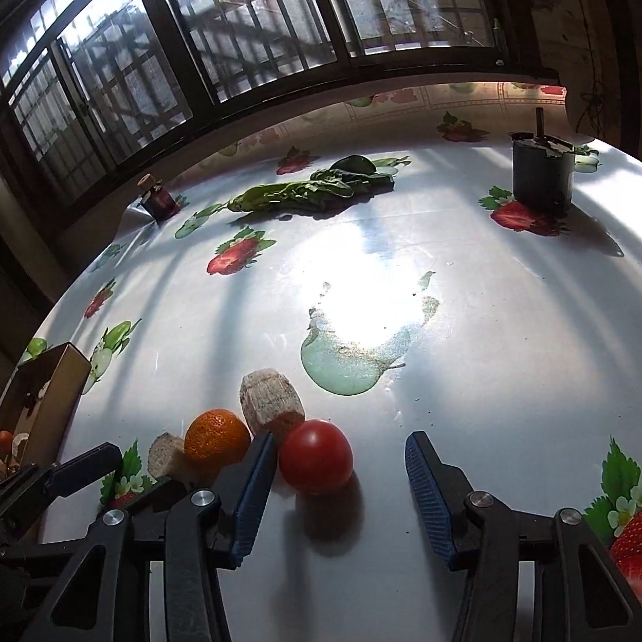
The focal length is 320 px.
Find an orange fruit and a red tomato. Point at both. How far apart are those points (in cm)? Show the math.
Orange fruit: at (216, 439), depth ≈ 12.8 cm
Red tomato: at (316, 455), depth ≈ 11.4 cm
Gap in the image plane ≈ 4.6 cm
Depth gap = 12.8 − 11.4 = 1.4 cm
Distance = √(gap in the image plane² + depth gap²) = √(4.6² + 1.4²) = 4.8 cm
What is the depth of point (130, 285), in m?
0.34
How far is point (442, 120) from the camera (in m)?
0.37
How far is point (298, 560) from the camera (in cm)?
11.0
